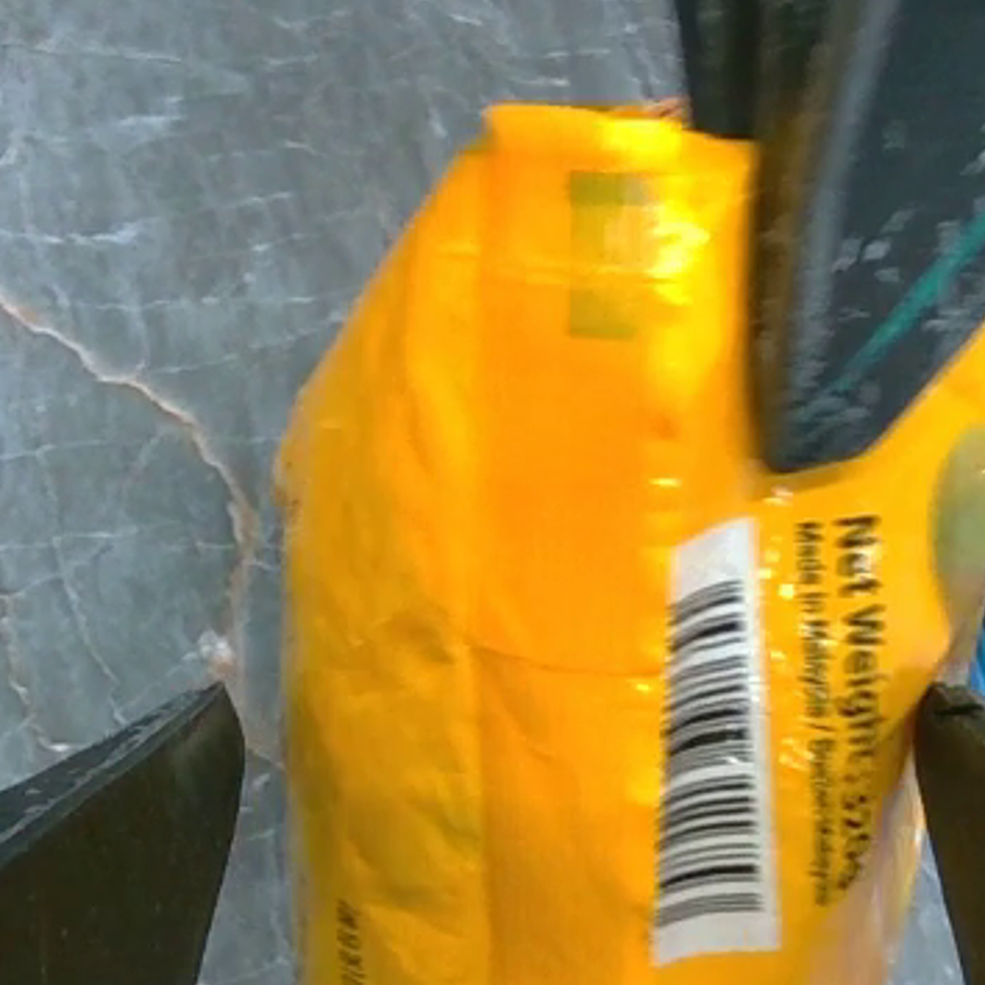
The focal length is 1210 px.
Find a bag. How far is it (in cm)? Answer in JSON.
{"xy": [630, 630], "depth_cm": 11.0}
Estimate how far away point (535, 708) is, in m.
0.11
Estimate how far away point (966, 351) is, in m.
0.12
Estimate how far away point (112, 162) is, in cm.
22.4
